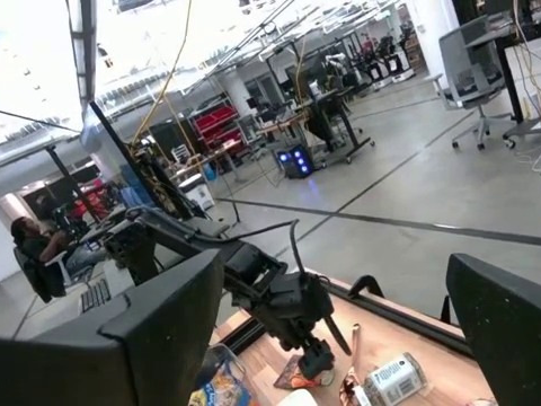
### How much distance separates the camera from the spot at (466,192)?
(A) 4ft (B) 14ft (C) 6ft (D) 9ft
D

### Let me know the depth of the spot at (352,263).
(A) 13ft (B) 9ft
B

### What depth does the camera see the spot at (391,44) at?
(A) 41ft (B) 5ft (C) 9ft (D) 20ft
D

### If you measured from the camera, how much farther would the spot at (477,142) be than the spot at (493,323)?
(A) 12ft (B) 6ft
A

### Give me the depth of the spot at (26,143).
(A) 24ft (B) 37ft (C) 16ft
C

